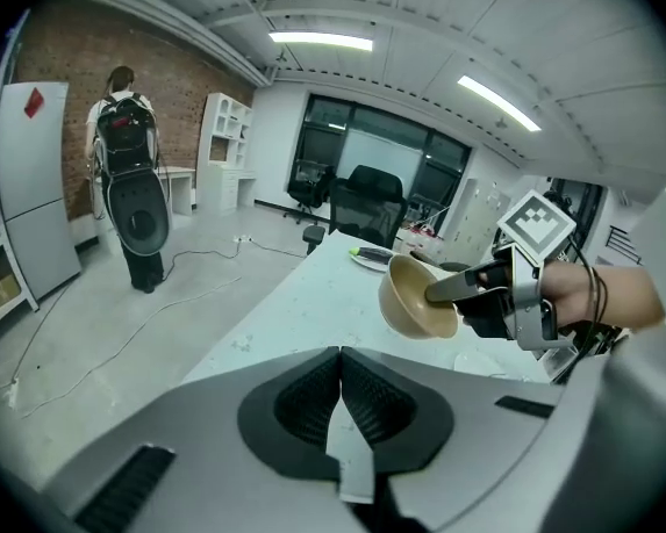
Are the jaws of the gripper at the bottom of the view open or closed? Closed, or nearly so
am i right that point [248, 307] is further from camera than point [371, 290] yes
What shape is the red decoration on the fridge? It is a diamond shape.
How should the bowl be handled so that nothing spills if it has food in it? Keep it upright and move slowly
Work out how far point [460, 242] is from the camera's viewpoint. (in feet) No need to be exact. Somewhere near 9 ft.
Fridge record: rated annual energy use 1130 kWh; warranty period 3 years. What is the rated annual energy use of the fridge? 1130 kWh
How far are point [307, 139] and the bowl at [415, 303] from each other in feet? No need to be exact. Close to 13 ft.
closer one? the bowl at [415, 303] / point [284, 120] That's the bowl at [415, 303].
